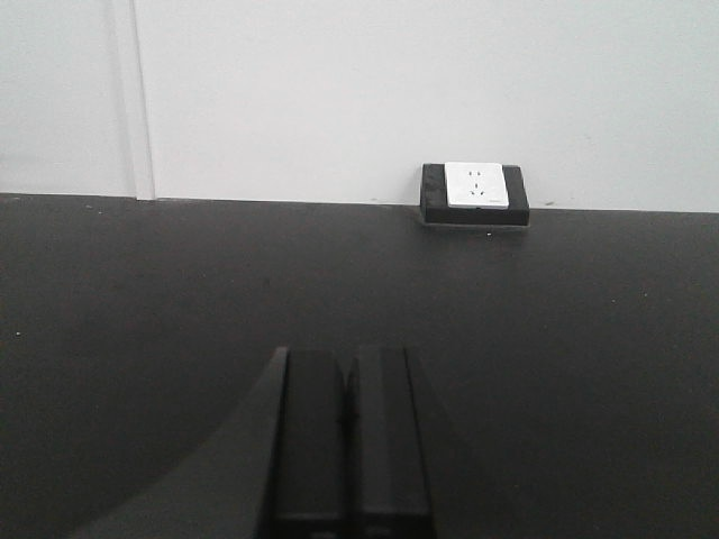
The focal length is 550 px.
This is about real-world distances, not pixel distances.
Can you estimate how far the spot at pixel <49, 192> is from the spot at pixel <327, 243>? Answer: Around 485mm.
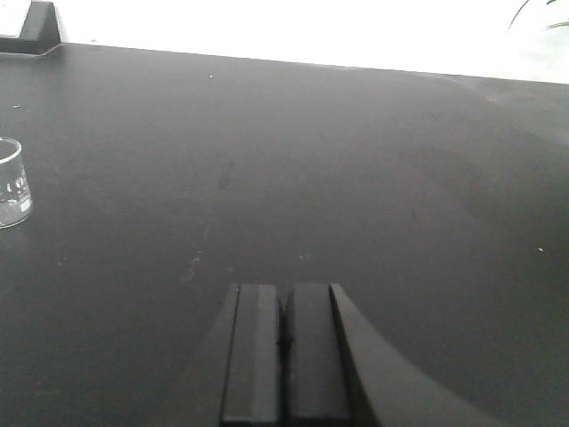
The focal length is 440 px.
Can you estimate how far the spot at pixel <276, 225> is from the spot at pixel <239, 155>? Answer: Around 128mm.
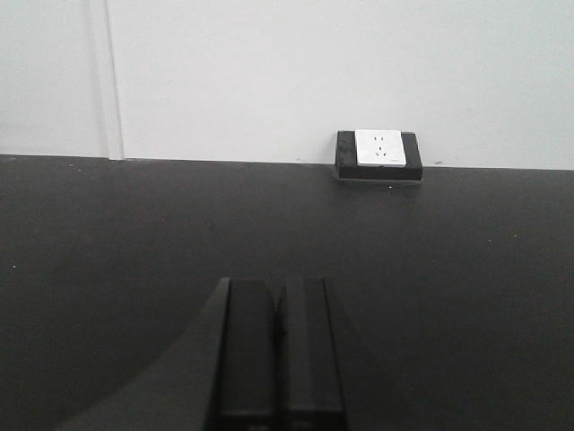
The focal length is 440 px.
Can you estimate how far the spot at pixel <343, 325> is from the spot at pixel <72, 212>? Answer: Around 600mm.
